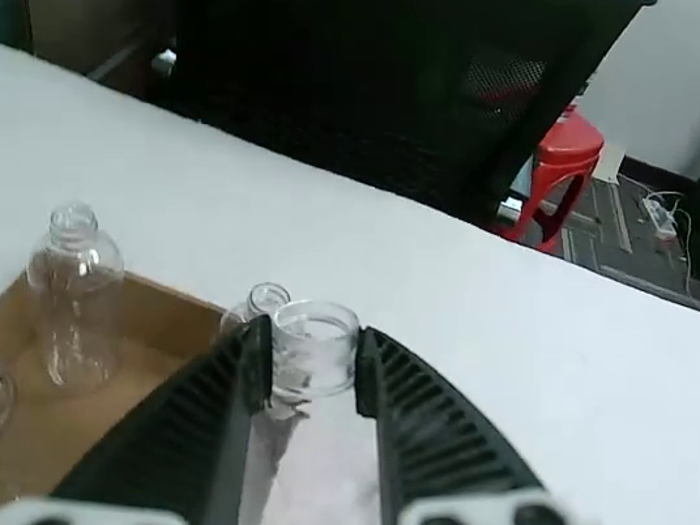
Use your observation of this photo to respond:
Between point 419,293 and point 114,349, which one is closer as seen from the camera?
point 114,349

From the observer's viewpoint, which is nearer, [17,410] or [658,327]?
[17,410]

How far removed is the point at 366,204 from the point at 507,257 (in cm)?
12.8

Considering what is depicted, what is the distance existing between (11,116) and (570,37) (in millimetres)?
498

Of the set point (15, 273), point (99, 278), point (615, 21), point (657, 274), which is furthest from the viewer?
point (657, 274)

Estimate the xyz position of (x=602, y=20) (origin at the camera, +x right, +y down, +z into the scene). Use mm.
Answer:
(225, -216, 532)

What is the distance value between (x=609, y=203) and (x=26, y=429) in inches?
83.06

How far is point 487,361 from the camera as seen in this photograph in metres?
0.420

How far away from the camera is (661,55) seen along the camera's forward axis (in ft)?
6.195

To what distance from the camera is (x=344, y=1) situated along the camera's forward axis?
22.74 inches

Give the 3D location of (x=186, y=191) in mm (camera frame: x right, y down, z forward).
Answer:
(-132, -58, 472)

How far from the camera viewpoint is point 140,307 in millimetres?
333

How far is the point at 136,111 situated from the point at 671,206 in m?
2.130

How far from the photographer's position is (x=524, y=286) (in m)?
0.488

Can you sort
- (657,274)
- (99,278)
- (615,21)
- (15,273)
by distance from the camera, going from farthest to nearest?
1. (657,274)
2. (615,21)
3. (15,273)
4. (99,278)

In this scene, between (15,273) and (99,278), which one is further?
(15,273)

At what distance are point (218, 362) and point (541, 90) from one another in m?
0.555

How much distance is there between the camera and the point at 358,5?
57.6 cm

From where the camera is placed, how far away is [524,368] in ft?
1.388

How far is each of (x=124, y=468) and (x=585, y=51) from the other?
22.71 inches

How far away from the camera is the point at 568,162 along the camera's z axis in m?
1.245

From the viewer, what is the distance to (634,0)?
1.690ft

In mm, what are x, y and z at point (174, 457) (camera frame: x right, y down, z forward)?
(-27, 30, 91)
